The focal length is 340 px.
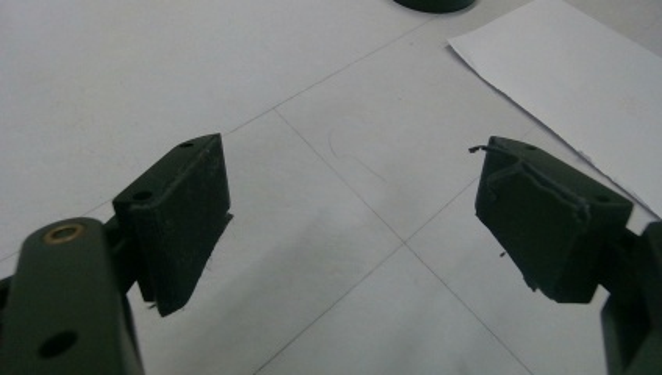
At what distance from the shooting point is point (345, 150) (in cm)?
16.0

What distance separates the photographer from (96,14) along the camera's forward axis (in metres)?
0.200

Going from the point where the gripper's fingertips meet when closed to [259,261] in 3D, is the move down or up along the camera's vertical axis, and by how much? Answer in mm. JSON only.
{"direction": "down", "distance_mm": 33}

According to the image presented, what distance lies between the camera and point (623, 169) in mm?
160

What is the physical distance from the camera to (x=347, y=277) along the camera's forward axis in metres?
0.130

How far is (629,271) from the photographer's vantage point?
2.44 inches

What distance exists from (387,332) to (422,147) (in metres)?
0.086

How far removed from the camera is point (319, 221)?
14.1 centimetres

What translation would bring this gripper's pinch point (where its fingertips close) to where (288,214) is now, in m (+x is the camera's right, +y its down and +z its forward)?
(-0.023, 0.016, 0.034)

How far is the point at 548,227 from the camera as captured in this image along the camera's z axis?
0.249 feet

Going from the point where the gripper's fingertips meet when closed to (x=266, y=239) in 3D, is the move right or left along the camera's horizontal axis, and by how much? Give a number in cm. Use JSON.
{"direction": "left", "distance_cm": 3.1}

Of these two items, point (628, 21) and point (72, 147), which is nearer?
point (72, 147)

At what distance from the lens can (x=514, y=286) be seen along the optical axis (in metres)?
0.131

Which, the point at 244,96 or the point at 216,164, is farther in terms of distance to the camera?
the point at 244,96

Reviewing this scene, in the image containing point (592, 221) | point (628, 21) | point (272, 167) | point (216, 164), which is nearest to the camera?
point (592, 221)

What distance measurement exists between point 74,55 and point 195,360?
17.5 centimetres

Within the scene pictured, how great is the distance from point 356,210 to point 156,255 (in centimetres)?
8.8

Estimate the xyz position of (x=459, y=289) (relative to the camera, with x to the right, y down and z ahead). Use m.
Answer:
(0.049, 0.039, 0.130)

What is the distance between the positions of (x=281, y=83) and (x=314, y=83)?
0.017 m

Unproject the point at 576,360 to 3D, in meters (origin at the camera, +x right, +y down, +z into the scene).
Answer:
(0.087, 0.061, 0.119)

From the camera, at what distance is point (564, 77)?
0.191 m

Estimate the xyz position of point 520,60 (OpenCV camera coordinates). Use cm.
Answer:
(11.1, -7.4, 19.6)

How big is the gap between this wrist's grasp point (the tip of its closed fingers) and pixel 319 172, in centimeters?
4.6

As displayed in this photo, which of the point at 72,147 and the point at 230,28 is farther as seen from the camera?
the point at 230,28

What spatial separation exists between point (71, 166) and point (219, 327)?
0.100 metres

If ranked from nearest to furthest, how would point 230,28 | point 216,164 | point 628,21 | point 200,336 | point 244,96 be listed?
point 216,164
point 200,336
point 244,96
point 230,28
point 628,21

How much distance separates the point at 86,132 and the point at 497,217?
177 mm
